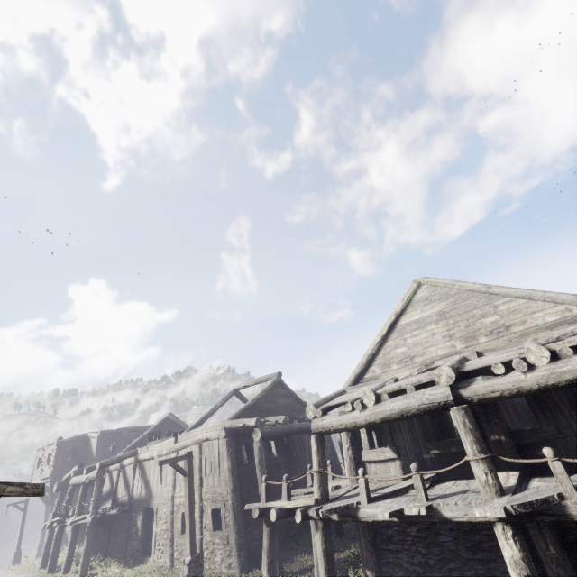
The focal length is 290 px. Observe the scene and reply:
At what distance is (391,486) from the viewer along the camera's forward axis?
813 centimetres

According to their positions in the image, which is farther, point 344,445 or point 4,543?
point 4,543

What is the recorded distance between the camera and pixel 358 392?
973 cm

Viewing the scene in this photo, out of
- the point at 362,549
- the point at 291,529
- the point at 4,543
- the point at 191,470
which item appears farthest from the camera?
the point at 4,543

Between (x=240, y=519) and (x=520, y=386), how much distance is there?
12617mm

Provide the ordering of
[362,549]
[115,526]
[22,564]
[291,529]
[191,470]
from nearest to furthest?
1. [362,549]
2. [191,470]
3. [291,529]
4. [115,526]
5. [22,564]

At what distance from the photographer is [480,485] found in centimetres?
602

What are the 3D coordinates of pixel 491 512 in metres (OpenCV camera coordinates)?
(3.69, 4.06, 5.23)

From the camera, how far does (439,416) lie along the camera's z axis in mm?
10703

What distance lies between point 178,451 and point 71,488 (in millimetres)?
9636

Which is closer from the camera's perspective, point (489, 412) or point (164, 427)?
point (489, 412)

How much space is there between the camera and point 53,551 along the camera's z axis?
59.1ft

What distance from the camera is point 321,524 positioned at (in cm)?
809

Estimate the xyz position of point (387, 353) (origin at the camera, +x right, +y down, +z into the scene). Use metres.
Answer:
(3.73, 2.47, 10.91)

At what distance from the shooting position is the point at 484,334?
8875mm

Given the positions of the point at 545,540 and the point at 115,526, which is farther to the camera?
the point at 115,526

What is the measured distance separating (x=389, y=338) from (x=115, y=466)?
21.9 meters

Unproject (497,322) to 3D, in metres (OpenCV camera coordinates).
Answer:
(6.30, 1.02, 8.71)

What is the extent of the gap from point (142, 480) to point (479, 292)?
70.3 ft

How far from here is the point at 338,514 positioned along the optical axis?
773 centimetres

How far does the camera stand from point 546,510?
17.4ft

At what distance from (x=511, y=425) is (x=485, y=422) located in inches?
589

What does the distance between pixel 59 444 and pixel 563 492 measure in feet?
111
